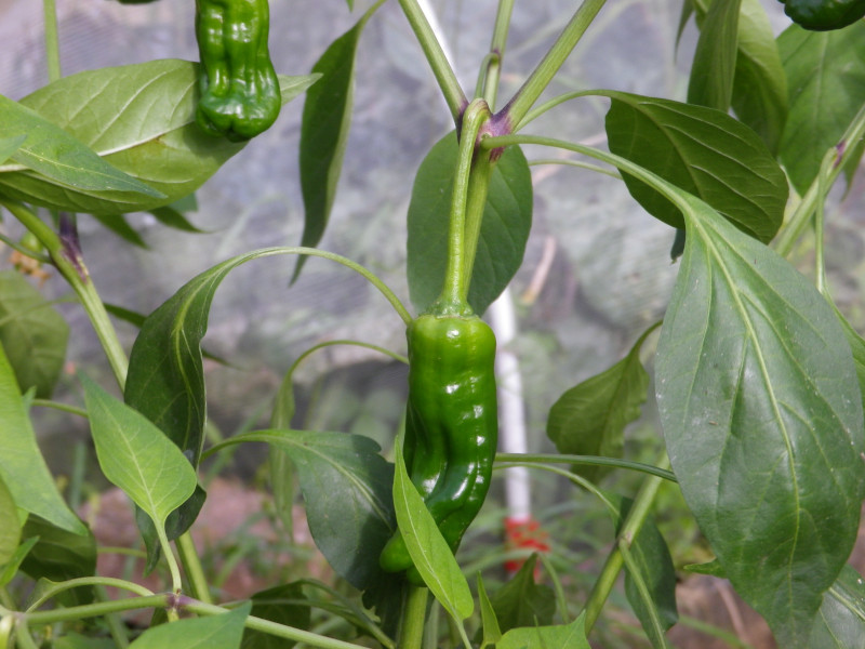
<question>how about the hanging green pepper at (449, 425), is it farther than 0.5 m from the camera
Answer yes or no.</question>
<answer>No</answer>
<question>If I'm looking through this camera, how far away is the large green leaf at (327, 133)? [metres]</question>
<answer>0.432 m</answer>
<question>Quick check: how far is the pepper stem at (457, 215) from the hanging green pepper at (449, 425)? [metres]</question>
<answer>0.056 m</answer>
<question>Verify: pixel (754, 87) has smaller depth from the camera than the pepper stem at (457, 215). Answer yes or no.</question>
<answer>No</answer>
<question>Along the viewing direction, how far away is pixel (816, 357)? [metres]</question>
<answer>0.303 m</answer>
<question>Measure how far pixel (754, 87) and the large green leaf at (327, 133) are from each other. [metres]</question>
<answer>0.138 m</answer>
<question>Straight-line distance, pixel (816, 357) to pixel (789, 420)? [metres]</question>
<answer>0.017 m</answer>
